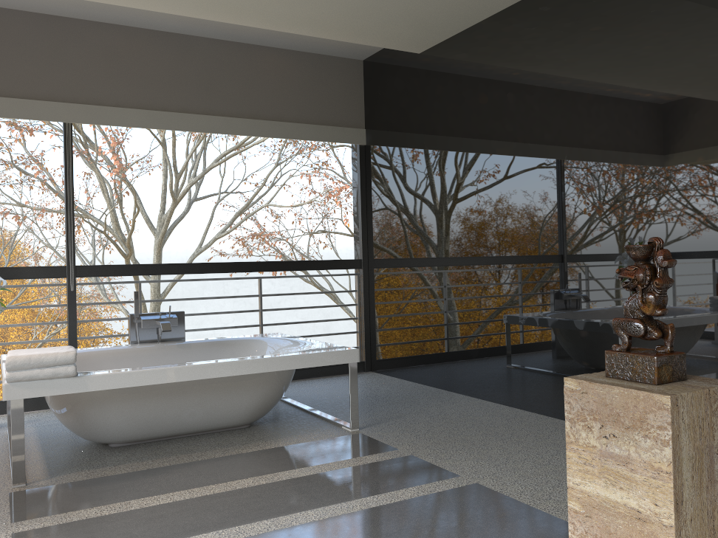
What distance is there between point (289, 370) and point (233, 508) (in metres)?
1.41

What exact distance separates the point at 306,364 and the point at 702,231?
2263 mm

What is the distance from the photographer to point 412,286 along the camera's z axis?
222 inches

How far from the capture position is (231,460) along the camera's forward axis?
350 centimetres

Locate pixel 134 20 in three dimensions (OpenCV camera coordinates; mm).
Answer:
(-1763, -1958, 5111)

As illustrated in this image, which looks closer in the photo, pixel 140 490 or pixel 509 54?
pixel 140 490

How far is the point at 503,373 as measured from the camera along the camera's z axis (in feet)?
15.3

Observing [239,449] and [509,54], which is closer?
[239,449]

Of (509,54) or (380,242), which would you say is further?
(380,242)

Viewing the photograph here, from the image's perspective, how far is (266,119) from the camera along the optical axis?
228 inches

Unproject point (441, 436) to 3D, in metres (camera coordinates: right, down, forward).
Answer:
(0.49, 0.99, 3.88)

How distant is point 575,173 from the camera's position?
13.2ft

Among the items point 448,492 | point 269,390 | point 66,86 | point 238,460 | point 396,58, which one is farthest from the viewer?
point 396,58

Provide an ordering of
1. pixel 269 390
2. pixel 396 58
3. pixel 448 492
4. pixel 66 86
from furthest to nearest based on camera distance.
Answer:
1. pixel 396 58
2. pixel 66 86
3. pixel 269 390
4. pixel 448 492

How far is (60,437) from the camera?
4.10m

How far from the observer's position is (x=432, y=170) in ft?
17.5

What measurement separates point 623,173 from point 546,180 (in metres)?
0.59

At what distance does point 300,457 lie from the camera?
3520mm

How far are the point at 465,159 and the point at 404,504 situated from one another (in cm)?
291

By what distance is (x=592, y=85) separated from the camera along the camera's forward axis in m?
3.90

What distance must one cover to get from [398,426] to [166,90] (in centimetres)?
331

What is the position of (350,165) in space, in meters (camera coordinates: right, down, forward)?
(-0.11, -1.37, 8.63)

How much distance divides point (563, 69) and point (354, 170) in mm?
7007
